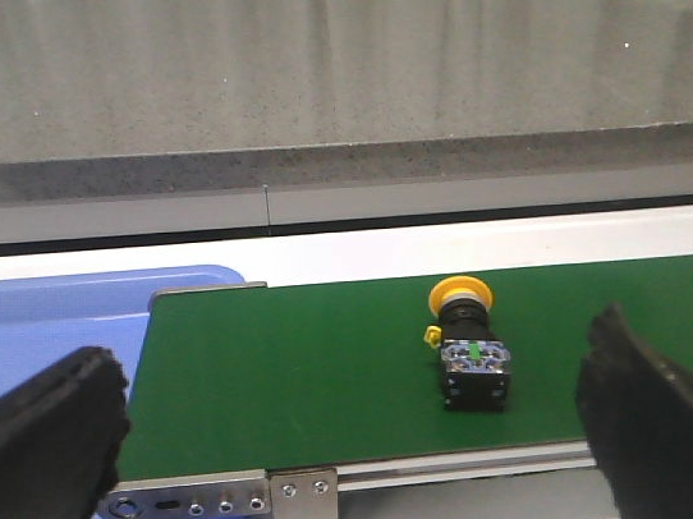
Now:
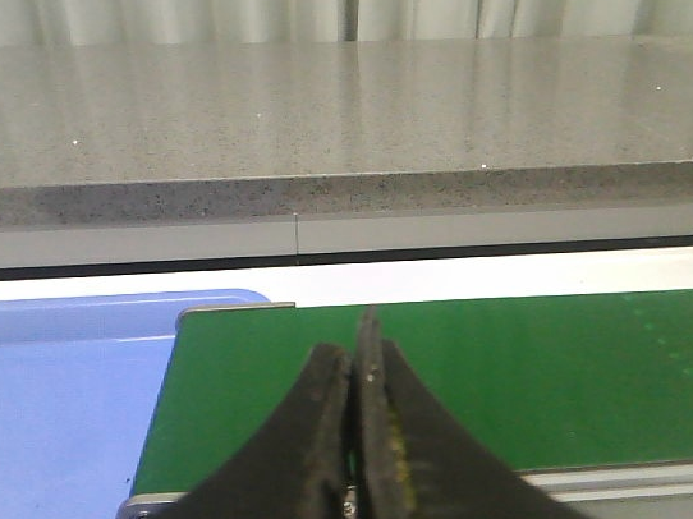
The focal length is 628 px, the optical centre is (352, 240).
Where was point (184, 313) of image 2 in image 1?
[156, 296]
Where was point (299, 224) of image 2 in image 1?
[270, 195]
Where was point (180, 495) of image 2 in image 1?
[159, 483]
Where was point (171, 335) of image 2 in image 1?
[148, 314]
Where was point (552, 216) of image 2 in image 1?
[520, 182]
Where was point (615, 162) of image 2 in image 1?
[581, 129]
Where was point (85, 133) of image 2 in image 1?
[45, 103]
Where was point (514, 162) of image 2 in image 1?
[482, 130]
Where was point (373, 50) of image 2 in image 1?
[343, 3]
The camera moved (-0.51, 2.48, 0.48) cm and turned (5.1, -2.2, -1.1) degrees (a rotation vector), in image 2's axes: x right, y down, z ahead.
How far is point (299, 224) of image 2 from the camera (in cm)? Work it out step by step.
Match in image 1: (270, 195)
Lens distortion: small
Without the rotation = (270, 195) rotated by (-5.1, 2.2, 1.1) degrees = (295, 250)
Disparity in y = 250 − 224 = 26 px
Pixels from centre = 250 − 240 = 10 px
Depth = (focal length × move down − pixels from centre × move ahead) ÷ disparity = (628 × 2.48 − 10 × 0.48) ÷ 26 = (1557.44 − 4.8) ÷ 26 = 1552.64 ÷ 26 = 59.7 cm
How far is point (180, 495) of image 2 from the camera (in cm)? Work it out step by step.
Match in image 1: (159, 483)
Lens distortion: small
Without the rotation = (159, 483) rotated by (-5.1, 2.2, 1.1) degrees = (173, 543)
Disparity in y = 543 − 495 = 48 px
Pixels from centre = 543 − 240 = 303 px
Depth = (focal length × move down − pixels from centre × move ahead) ÷ disparity = (628 × 2.48 − 303 × 0.48) ÷ 48 = (1557.44 − 145.44) ÷ 48 = 1412 ÷ 48 = 29.4 cm
